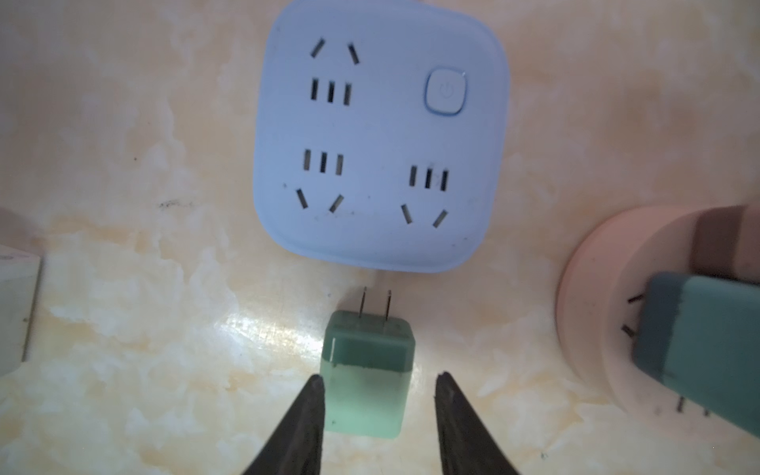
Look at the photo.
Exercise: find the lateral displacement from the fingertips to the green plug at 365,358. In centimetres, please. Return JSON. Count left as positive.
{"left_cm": 0.4}

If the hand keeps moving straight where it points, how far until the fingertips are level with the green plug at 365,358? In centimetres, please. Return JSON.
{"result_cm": 2.0}

